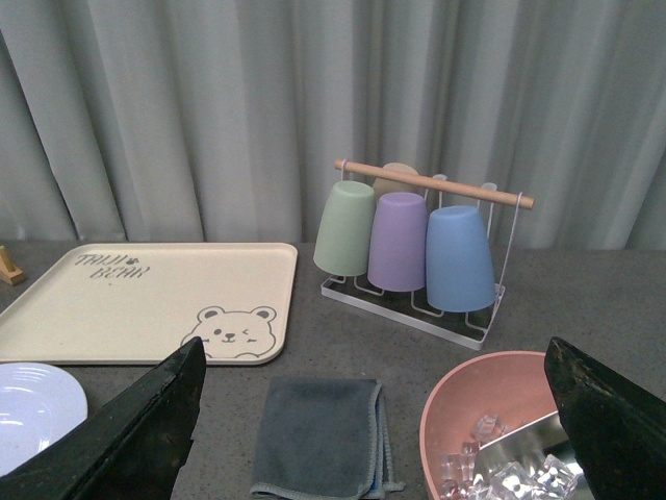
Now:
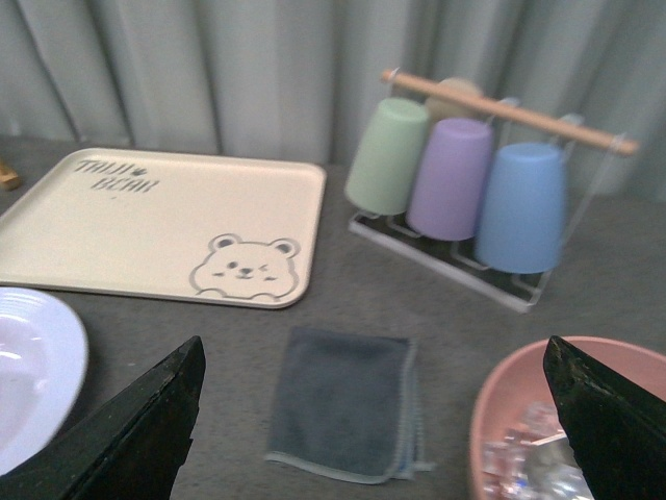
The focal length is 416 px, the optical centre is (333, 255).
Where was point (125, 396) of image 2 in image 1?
on the gripper
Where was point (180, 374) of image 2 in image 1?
on the gripper
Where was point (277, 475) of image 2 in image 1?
out of view
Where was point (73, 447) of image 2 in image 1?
on the gripper
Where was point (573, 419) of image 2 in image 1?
on the gripper
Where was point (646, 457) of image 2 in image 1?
on the gripper
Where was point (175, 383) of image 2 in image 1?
on the gripper
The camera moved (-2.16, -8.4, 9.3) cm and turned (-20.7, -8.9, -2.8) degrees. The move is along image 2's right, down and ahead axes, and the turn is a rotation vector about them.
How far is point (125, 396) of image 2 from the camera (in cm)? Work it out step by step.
Match in image 1: it moves with the camera, so can't triangulate
Depth by eye: about 7.7 cm
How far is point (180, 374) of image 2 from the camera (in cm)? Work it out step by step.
Match in image 1: it moves with the camera, so can't triangulate
Depth by eye: about 8.6 cm
